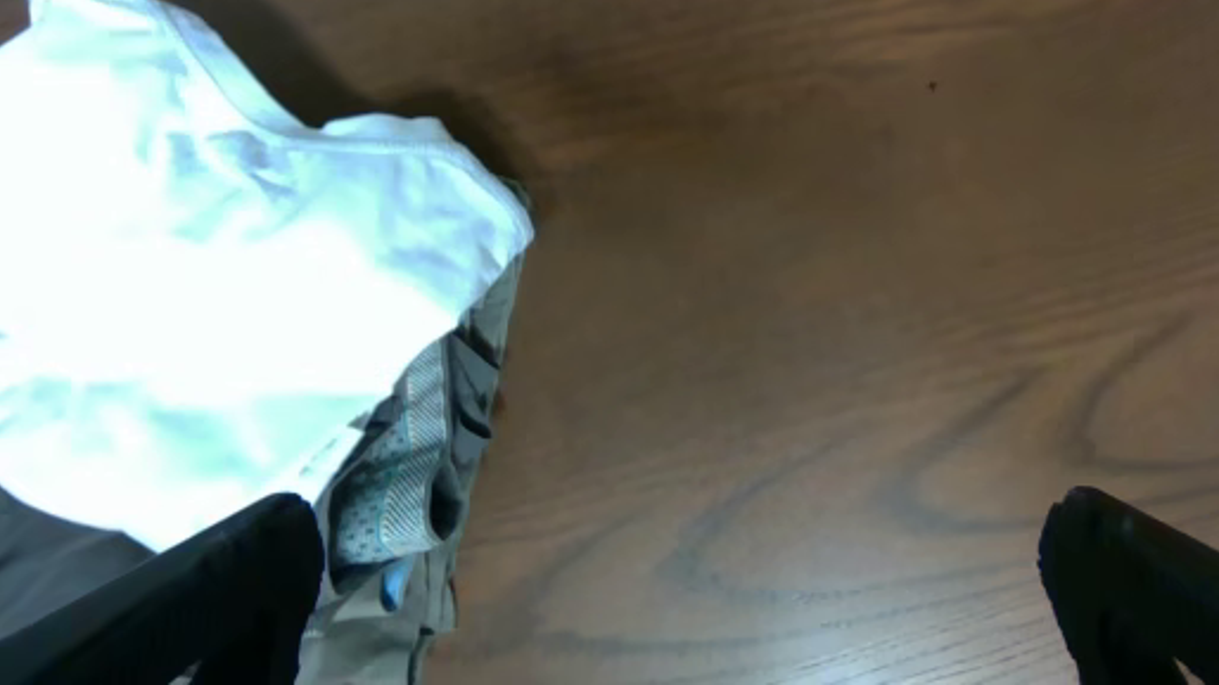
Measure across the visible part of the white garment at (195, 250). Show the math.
Real size ~ 19.2 cm
Endpoints: (76, 519), (266, 93)
Size in the image = sqrt((266 - 76)**2 + (519 - 93)**2) = 466 px
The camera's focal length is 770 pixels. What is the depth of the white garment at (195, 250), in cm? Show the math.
Distance from the camera = focal length * real size / size in the image = 770 * 19.2 / 466 = 31.7 cm
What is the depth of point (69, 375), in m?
0.314
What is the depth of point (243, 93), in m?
0.348
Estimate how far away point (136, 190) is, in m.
0.322
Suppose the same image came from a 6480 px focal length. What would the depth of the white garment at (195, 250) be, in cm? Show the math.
Distance from the camera = focal length * real size / size in the image = 6480 * 19.2 / 466 = 267.0 cm
